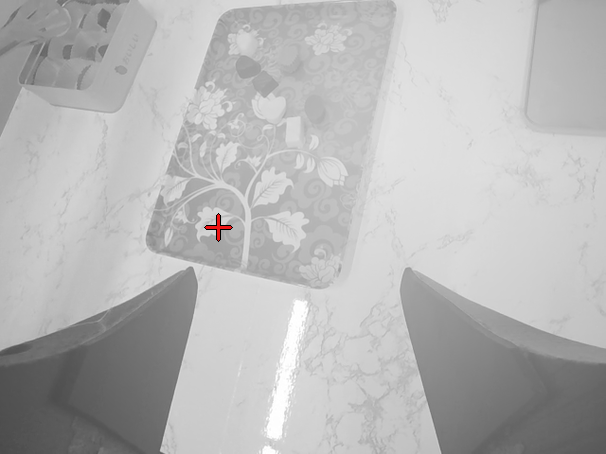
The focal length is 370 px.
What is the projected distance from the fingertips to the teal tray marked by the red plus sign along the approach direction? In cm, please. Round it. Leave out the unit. 22
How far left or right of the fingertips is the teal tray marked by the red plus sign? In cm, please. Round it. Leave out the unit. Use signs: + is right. -10
